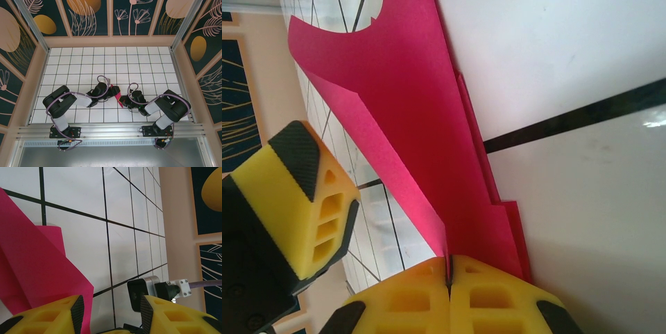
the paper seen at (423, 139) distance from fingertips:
2 inches.
